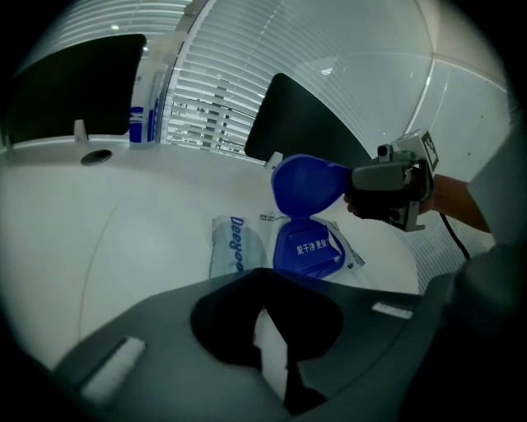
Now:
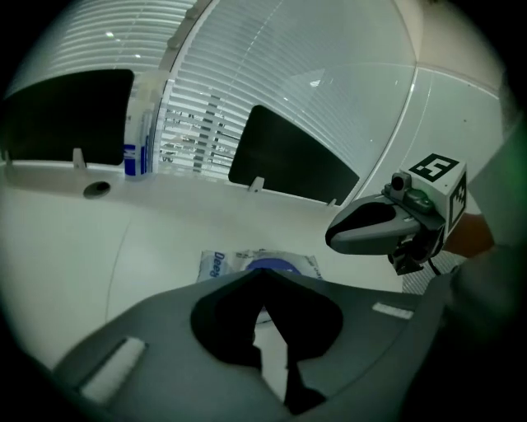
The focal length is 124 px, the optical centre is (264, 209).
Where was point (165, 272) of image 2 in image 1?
[166, 244]
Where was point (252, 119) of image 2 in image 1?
[272, 88]
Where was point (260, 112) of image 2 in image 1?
[281, 80]
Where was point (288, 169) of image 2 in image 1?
[308, 145]
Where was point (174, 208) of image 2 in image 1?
[183, 175]
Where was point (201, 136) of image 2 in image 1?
[215, 104]
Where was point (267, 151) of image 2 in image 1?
[287, 122]
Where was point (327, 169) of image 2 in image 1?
[347, 150]
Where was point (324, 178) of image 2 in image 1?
[343, 160]
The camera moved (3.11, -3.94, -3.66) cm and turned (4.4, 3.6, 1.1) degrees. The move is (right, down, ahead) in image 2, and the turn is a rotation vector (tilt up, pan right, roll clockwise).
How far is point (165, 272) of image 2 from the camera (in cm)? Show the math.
Match in image 1: (166, 244)
Lens distortion: too large to triangulate
Depth by eye ≈ 12.7 cm
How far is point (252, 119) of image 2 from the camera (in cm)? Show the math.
Match in image 1: (272, 88)
Lens distortion: too large to triangulate
Depth by eye ≈ 28.4 cm
